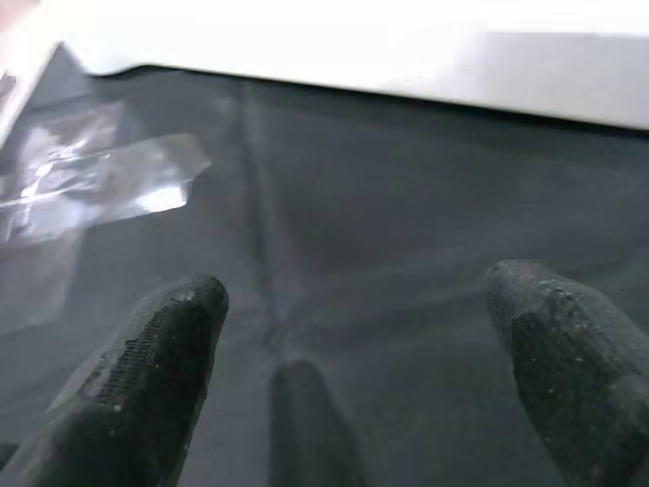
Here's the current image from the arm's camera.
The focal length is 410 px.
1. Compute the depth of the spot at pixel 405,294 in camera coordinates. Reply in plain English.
Depth: 14.1 centimeters.
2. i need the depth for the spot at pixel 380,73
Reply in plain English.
It's about 19.2 centimeters away.
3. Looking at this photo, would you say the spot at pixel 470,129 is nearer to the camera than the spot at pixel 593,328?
No
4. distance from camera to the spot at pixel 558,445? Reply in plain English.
Maybe 7.1 centimeters.
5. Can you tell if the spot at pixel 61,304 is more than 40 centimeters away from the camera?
No
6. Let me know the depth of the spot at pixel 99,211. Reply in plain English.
Estimated at 18.8 centimeters.
